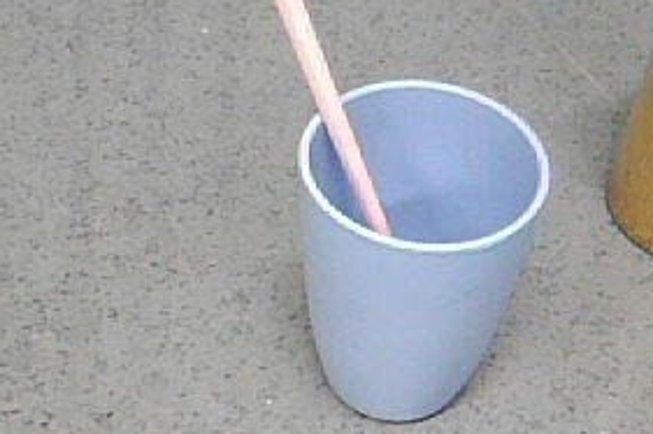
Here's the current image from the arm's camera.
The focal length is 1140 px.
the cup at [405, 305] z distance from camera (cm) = 35.3
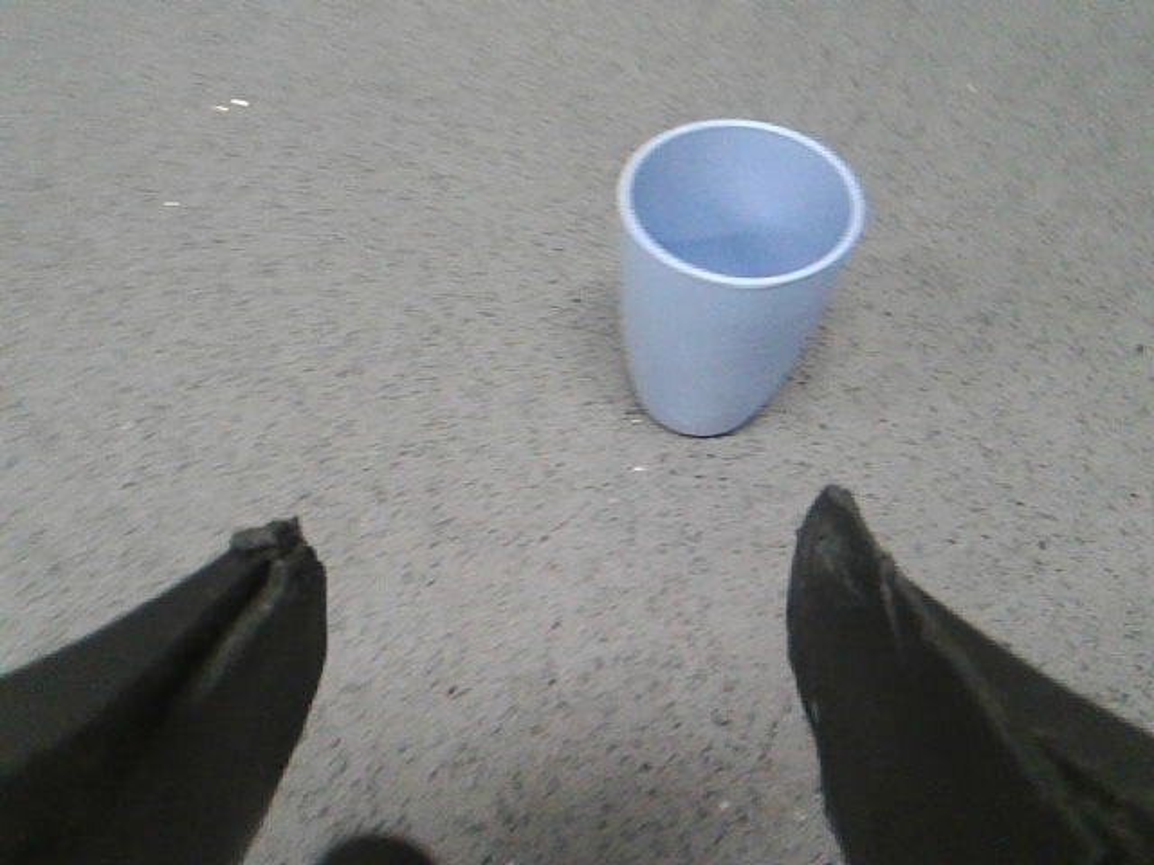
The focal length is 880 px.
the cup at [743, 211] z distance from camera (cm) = 33.3
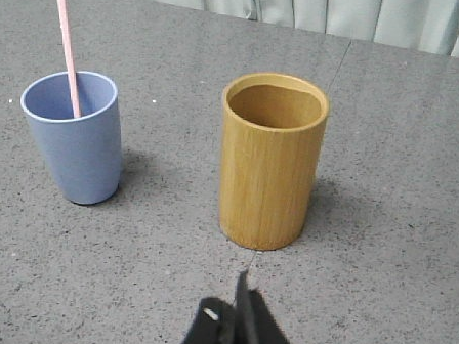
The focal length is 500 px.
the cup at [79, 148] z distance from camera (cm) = 42.1
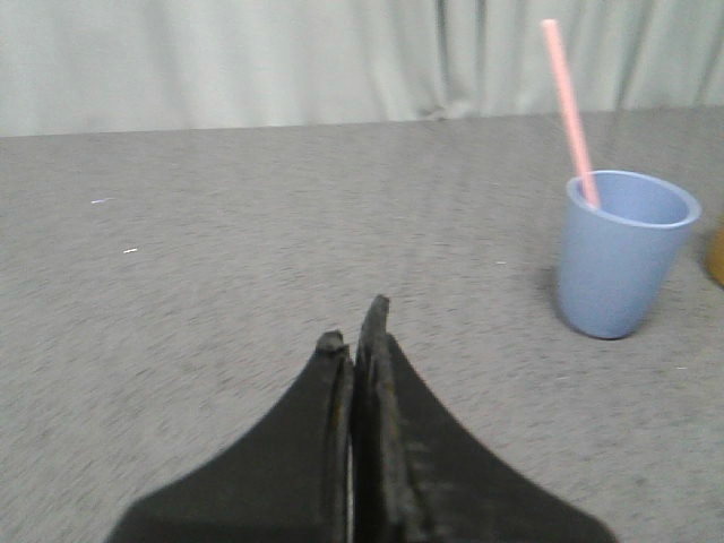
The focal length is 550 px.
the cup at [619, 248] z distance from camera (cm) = 35.5
